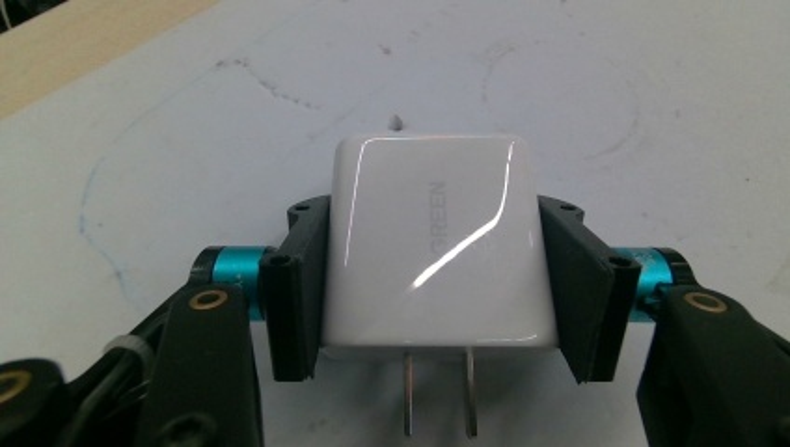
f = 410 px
the white UGREEN wall charger - width: 4 centimetres
the white UGREEN wall charger z-depth: 7 centimetres
